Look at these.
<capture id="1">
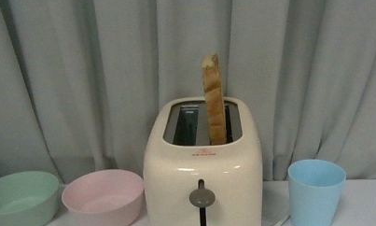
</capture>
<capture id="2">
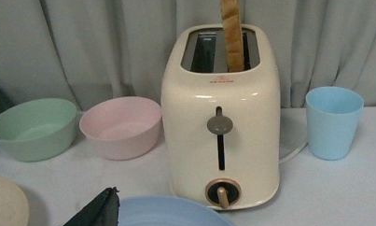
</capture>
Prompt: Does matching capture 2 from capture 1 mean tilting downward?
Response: Yes.

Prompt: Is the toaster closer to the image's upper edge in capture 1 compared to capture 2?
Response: No.

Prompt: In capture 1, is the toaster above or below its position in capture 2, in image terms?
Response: Below.

